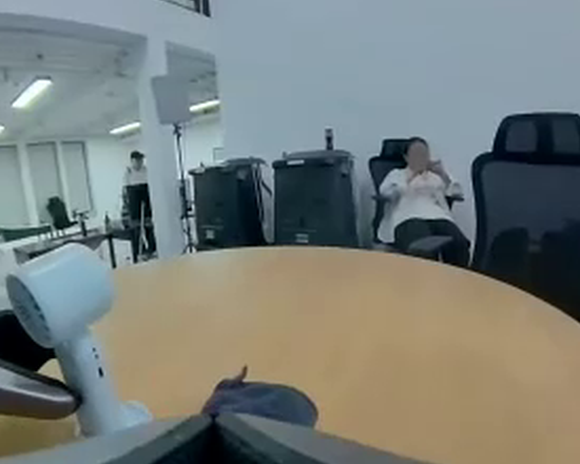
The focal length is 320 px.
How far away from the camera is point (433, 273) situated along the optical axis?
62.4 centimetres

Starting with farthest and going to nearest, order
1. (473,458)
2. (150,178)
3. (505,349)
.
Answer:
(150,178) → (505,349) → (473,458)

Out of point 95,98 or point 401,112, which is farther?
point 95,98

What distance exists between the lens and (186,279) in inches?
25.20

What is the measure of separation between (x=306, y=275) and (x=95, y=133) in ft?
18.49

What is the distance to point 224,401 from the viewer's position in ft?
0.72

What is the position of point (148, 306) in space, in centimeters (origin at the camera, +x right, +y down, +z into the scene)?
(-24.2, 12.9, 50.0)

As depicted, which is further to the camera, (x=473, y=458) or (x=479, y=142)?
(x=479, y=142)

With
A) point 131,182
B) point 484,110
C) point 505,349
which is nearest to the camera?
point 505,349

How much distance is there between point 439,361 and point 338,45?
9.339ft

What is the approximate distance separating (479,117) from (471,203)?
0.65 m

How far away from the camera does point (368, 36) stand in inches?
97.14

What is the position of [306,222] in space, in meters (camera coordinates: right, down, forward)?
(0.124, -0.070, 2.338)

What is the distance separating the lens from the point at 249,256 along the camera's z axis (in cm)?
79.9

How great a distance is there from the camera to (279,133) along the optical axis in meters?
2.99

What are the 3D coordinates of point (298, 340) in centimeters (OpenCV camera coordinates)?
(1.4, 13.9, 39.8)

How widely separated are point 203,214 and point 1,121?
4193 millimetres

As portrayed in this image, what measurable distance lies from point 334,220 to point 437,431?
6.713 ft

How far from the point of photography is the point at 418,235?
1970 mm

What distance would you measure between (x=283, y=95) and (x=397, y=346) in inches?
113.88

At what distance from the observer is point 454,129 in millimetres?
2357

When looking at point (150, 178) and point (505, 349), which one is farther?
point (150, 178)

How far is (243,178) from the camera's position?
8.447ft
